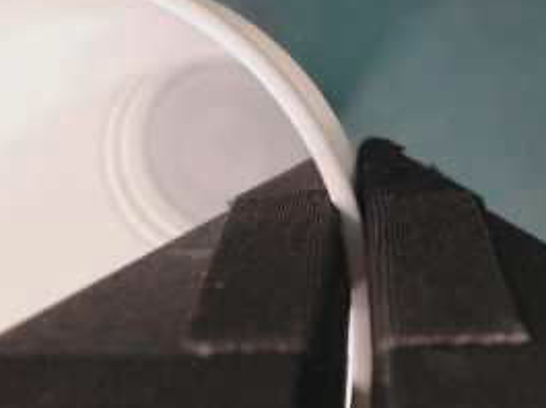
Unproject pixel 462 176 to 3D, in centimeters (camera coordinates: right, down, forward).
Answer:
(3.2, -0.5, 22.5)

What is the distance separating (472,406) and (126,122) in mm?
108

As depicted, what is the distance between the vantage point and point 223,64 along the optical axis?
18.3 centimetres

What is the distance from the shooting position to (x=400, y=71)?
0.724 ft

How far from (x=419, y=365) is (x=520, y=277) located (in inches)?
0.69

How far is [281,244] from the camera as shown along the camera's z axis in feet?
0.373

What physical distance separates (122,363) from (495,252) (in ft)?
0.116

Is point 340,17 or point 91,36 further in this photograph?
point 340,17

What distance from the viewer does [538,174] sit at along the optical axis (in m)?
0.223

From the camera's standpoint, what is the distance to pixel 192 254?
111mm

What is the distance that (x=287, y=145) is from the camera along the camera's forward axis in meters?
0.188

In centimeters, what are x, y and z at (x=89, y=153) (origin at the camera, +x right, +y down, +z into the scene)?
(-2.4, -0.7, 18.1)

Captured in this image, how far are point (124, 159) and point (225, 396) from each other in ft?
0.338

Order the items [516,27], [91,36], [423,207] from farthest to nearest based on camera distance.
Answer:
[516,27]
[91,36]
[423,207]

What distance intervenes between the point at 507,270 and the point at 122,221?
9.0cm

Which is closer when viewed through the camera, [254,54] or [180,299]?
[180,299]

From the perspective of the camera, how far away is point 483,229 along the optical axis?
4.55 inches

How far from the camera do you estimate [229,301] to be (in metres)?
0.100

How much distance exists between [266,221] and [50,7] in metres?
0.052

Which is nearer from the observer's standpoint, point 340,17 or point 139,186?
point 139,186

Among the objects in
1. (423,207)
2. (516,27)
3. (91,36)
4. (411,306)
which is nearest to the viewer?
(411,306)

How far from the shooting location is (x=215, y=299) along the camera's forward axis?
101 millimetres

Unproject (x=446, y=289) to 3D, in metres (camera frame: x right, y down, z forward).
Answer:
(0.013, 0.007, 0.102)
